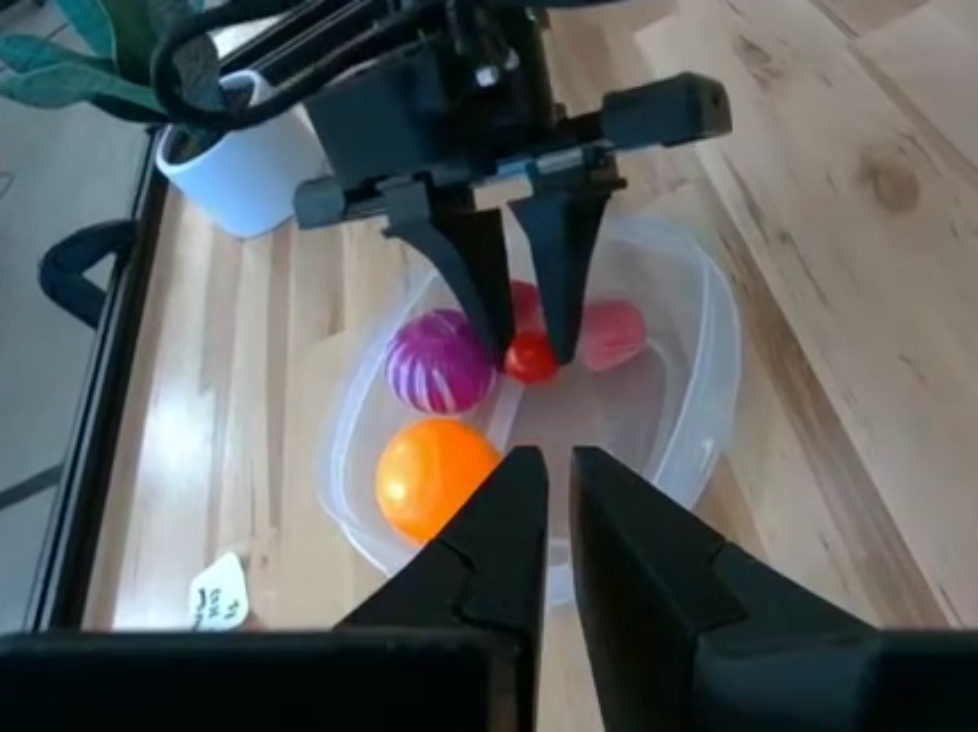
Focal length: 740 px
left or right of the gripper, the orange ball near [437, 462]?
Left.
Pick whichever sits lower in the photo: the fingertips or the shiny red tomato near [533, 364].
The fingertips.
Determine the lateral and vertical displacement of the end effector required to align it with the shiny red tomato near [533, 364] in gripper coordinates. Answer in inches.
Right by 0.1 in, down by 2.2 in.
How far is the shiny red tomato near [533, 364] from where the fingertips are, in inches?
8.1 in.
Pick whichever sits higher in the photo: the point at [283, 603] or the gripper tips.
The gripper tips.
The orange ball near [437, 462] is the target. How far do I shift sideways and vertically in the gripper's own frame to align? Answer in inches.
Left by 1.4 in, down by 3.4 in.
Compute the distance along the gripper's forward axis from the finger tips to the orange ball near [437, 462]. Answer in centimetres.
16.9 cm.
